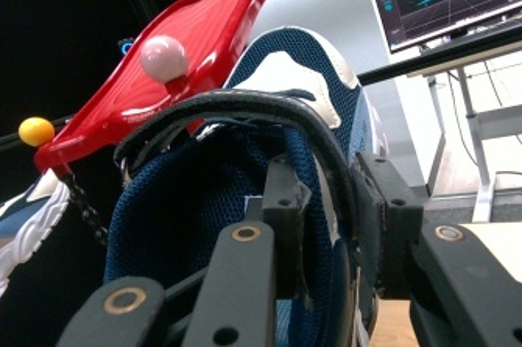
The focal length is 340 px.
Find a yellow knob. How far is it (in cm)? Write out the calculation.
Pixel: (36, 131)
Edges: (36, 117), (36, 145)
Apparent size = 145 − 117 = 28 px
Real size ≈ 3.1 cm
Distance from the camera = focal length × real size / apparent size = 340 × 3.1 / 28 = 37.6 cm
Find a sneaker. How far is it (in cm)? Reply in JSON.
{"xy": [8, 229], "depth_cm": 39.0}
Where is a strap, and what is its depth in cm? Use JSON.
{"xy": [270, 108], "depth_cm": 9.4}
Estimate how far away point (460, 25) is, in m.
1.471
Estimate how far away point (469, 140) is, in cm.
169.7
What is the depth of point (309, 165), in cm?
9.8
